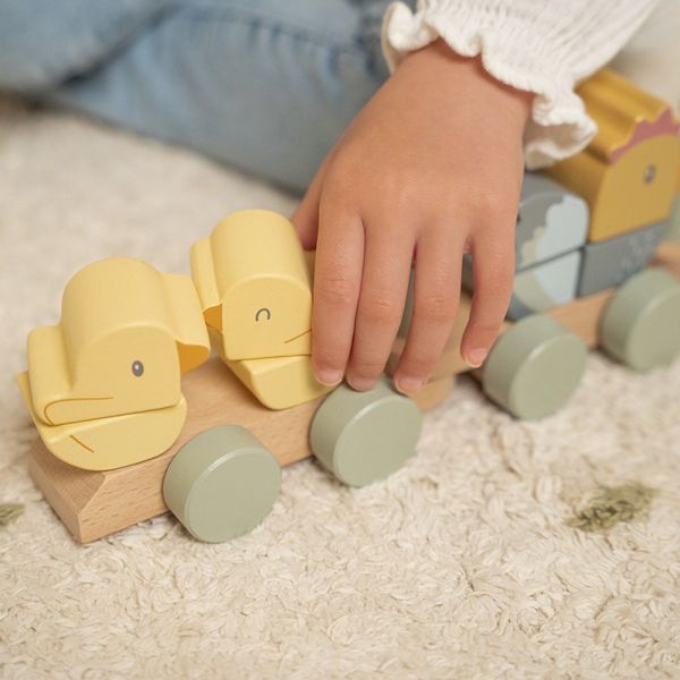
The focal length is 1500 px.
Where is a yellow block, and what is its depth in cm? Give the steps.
Location: (116, 365)
Endpoints: (73, 465), (154, 270)
Span in pixels = √((154 − 73)² + (465 − 270)²) = 211 px
Real span ≈ 6.3 cm
Distance from the camera = focal length × real span ÷ span in pixels = 1500 × 6.3 ÷ 211 = 44.8 cm
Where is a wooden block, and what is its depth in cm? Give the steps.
Location: (144, 478)
Endpoints: (53, 508), (321, 399)
Span in pixels = √((321 − 53)² + (508 − 399)²) = 289 px
Real span ≈ 9.0 cm
Distance from the camera = focal length × real span ÷ span in pixels = 1500 × 9.0 ÷ 289 = 46.7 cm
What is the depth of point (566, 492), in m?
0.498
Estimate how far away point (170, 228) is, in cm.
63.3
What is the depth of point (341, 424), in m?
0.479
